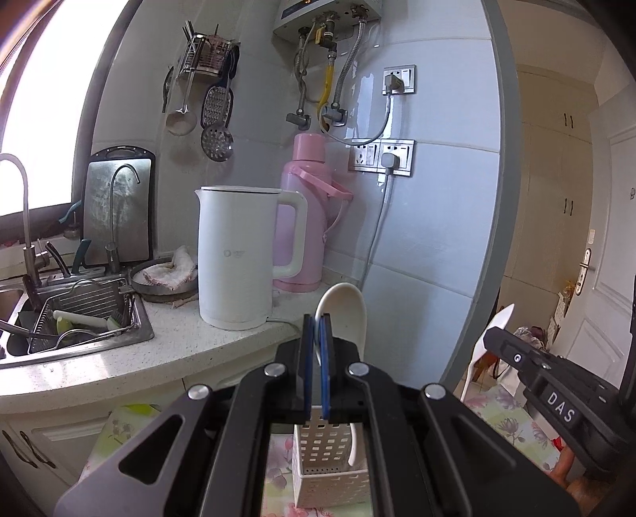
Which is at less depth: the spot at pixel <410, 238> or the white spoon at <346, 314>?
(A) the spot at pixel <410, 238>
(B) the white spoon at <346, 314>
B
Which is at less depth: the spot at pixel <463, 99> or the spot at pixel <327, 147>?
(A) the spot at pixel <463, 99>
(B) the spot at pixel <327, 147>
A
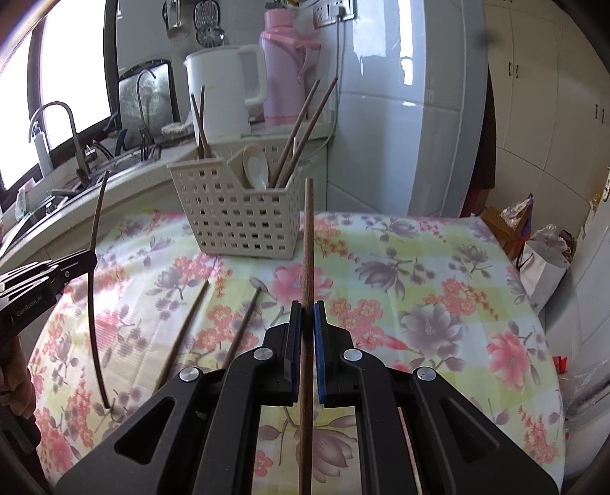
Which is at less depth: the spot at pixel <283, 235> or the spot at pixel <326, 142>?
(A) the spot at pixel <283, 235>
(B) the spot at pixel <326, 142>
A
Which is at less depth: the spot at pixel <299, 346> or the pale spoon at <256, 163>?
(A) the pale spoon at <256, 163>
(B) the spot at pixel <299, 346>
B
